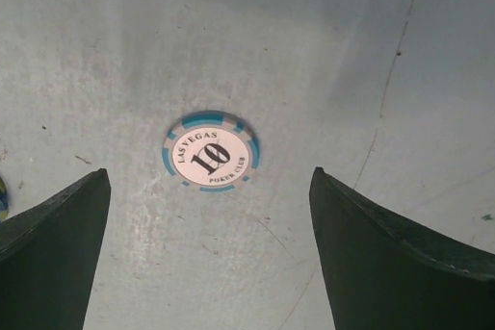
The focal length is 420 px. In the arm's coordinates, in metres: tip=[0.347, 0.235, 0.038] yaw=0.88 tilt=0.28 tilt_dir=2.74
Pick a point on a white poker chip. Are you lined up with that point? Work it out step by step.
White poker chip: at (210, 152)
Where the gripper would land: (213, 139)
Error right in the picture ≈ -0.001 m
Error up in the picture ≈ -0.007 m
Picture right, in the arm's axes = (cos(yaw), sin(yaw)) = (cos(0.88), sin(0.88)) = (0.637, 0.771)
Picture up, in the arm's axes = (-sin(yaw), cos(yaw)) = (-0.771, 0.637)
Move = error right * picture right + error up * picture up = -0.001 * (0.637, 0.771) + (-0.007) * (-0.771, 0.637) = (0.005, -0.005) m
New position = tip + move = (0.347, 0.235) + (0.005, -0.005) = (0.352, 0.230) m
Length of the move = sqrt(0.005^2 + (-0.005)^2) = 0.007 m
Lined up (within 0.02 m)? 0.007 < 0.02, so yes
